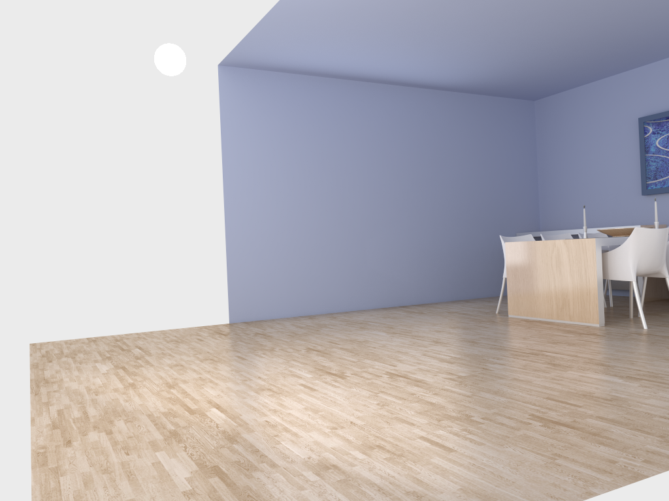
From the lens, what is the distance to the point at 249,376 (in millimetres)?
3361

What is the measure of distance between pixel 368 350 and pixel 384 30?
298 centimetres

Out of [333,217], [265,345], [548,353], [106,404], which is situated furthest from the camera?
[333,217]

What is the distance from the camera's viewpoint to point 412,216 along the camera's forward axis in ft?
23.4

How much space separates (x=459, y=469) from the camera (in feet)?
6.01

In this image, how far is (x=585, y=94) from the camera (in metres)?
7.43

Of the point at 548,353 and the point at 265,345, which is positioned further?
the point at 265,345

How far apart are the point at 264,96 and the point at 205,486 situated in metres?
5.10

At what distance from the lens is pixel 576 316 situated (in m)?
4.87

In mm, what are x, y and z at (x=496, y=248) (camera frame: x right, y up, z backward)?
(2180, 22, -7778)

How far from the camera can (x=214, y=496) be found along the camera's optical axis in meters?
1.71

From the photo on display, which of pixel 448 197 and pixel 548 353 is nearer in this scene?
pixel 548 353

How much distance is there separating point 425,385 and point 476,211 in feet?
16.5

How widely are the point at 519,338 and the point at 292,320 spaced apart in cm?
251

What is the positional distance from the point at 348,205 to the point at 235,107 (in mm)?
1676

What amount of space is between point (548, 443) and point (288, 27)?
422 cm

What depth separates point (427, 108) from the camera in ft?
23.9

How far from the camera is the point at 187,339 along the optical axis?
499 centimetres

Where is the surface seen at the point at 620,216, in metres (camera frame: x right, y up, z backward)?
(3.48, 0.42, -7.06)

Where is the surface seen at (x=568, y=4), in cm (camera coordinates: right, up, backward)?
(196, 207, -487)

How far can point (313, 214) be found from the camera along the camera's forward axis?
6510mm

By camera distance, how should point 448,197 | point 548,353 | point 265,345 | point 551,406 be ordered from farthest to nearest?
point 448,197
point 265,345
point 548,353
point 551,406

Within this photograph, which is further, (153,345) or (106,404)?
(153,345)
